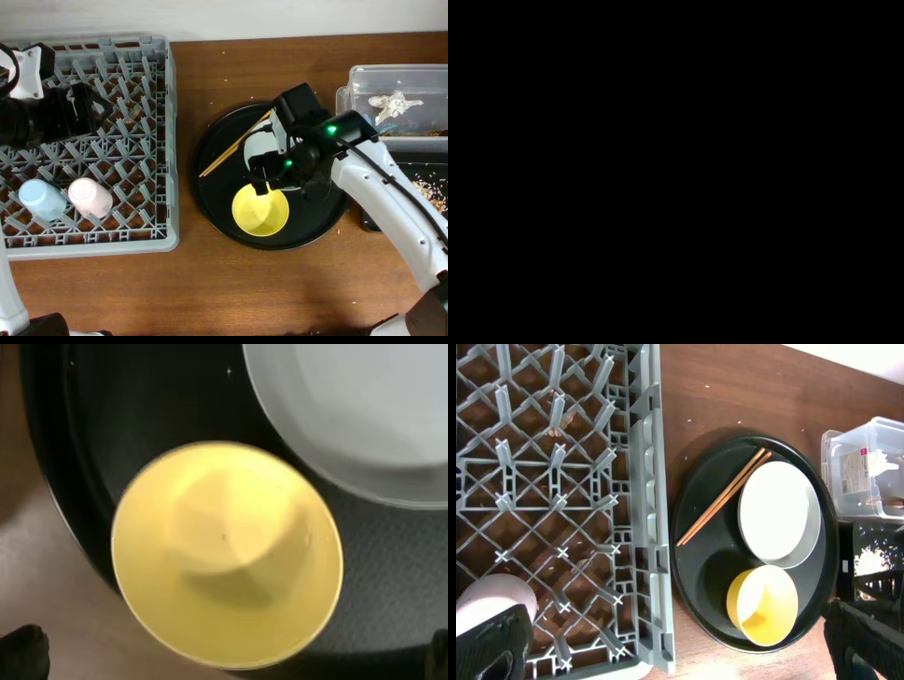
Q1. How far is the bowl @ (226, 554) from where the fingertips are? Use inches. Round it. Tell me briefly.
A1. Estimated at 6 inches.

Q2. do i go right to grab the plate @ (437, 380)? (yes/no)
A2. Yes.

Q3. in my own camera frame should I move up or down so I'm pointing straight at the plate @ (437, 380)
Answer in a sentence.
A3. Go up.

